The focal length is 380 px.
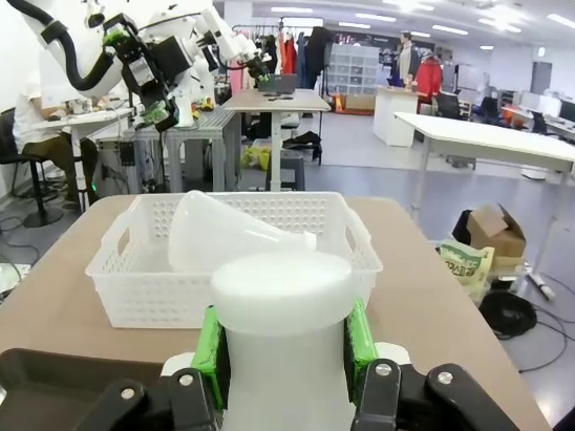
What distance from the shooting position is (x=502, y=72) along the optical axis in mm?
5715

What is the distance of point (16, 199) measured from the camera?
305.0 cm

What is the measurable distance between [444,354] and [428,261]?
191 millimetres

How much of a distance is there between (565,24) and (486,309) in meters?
5.88

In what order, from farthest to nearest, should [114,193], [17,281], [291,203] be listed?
[114,193]
[17,281]
[291,203]

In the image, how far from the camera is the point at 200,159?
2.48m

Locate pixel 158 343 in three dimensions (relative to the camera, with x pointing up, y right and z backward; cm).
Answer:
(-12.5, -12.6, -34.4)

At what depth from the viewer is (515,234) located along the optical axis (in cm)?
171.8

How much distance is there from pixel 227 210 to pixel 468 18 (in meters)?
6.75

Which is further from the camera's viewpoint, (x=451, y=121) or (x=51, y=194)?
(x=51, y=194)

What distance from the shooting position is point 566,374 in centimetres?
129.0

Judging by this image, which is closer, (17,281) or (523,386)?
(523,386)

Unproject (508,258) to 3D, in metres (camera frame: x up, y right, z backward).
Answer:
(-0.203, 1.121, -1.701)

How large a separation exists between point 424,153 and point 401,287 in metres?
1.32

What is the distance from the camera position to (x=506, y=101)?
5.67m

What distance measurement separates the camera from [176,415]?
0.273 ft

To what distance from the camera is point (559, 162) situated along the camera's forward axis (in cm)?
144.2

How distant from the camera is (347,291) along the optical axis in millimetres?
126

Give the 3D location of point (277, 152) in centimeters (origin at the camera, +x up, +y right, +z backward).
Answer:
(35.7, -5.6, -214.3)

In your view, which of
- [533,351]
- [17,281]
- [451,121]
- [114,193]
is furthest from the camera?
[114,193]

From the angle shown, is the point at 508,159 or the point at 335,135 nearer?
the point at 508,159

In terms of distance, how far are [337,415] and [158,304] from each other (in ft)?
0.88

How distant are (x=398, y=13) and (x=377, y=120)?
2021mm
